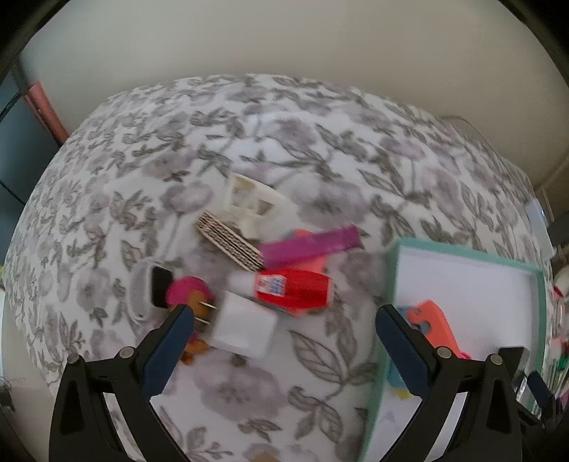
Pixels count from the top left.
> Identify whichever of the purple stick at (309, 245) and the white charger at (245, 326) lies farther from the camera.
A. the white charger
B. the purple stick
B.
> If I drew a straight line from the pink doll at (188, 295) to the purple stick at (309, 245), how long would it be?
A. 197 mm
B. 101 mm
B.
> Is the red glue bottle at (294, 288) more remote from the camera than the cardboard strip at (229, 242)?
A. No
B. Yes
A.
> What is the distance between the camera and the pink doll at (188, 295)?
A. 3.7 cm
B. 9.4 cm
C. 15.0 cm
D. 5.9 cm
C.
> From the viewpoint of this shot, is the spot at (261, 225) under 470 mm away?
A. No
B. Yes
B.
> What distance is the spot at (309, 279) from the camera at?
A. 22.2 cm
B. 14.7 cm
B.
